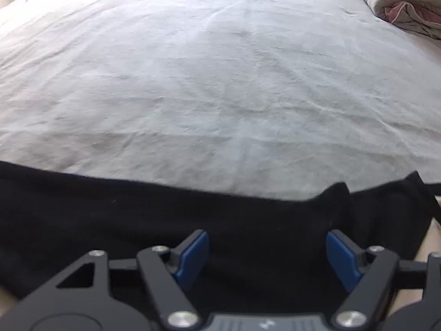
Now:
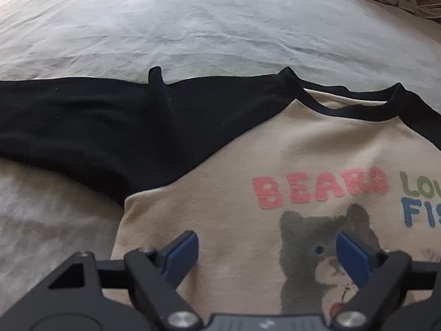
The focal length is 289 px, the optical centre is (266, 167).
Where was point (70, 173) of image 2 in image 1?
out of view
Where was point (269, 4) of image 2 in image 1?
[338, 49]
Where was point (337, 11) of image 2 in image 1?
[404, 57]
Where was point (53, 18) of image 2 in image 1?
[80, 57]
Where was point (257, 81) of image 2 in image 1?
[383, 192]
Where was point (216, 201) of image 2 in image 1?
out of view
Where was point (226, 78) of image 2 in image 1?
[349, 190]
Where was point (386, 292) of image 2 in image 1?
on the gripper
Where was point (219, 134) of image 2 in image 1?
hidden
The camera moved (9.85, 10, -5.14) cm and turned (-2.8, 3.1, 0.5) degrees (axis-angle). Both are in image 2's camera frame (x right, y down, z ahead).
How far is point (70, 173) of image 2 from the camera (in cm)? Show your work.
Match in image 1: out of view, so can't triangulate
Estimated depth ≈ 17.5 cm
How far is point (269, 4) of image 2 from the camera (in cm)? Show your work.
Match in image 1: (338, 49)
Lens distortion: too large to triangulate
Estimated depth ≈ 53.1 cm
